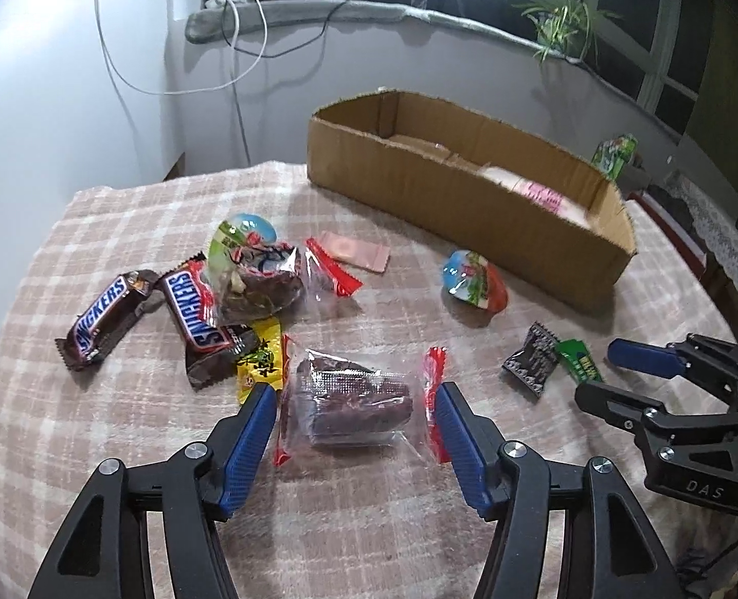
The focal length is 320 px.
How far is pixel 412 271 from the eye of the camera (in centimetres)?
20.1

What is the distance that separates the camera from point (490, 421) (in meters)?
0.089

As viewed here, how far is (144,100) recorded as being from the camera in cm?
35.5

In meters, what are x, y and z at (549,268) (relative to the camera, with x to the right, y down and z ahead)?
(0.122, -0.021, 0.189)

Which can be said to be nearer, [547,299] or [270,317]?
[270,317]

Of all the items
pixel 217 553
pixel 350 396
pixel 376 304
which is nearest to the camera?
pixel 217 553

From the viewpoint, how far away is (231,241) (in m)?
0.173

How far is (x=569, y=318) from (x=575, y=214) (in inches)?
3.27

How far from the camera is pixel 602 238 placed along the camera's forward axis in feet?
0.489

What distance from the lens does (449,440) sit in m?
0.092

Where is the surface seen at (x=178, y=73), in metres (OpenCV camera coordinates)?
(-0.379, -0.466, 0.431)

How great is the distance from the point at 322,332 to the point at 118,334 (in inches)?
4.81

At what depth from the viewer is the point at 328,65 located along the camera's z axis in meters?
0.501

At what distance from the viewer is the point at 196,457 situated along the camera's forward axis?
66 millimetres

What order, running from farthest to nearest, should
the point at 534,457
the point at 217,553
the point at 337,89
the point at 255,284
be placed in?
the point at 337,89 → the point at 255,284 → the point at 534,457 → the point at 217,553

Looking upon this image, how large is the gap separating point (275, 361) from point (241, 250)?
0.060 m

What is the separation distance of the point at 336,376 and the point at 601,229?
0.264m

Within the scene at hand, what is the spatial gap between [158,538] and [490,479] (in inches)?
5.20

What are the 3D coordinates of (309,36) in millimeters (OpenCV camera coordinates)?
(-107, -509, 445)

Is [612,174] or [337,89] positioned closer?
[337,89]

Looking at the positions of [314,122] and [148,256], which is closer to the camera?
[148,256]

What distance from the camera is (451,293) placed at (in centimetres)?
17.4

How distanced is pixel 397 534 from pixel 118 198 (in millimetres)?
341
